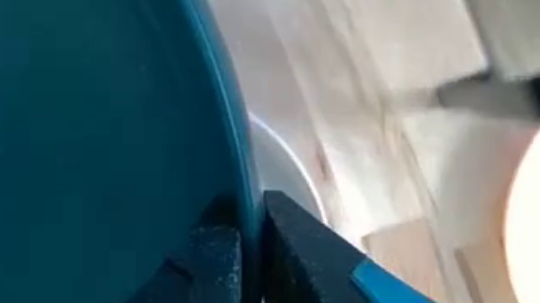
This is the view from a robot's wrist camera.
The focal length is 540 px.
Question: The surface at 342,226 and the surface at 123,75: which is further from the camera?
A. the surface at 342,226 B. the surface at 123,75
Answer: A

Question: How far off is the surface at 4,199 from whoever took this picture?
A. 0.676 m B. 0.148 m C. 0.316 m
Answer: B

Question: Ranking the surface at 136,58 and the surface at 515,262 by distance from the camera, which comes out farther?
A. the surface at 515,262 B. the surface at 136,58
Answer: A

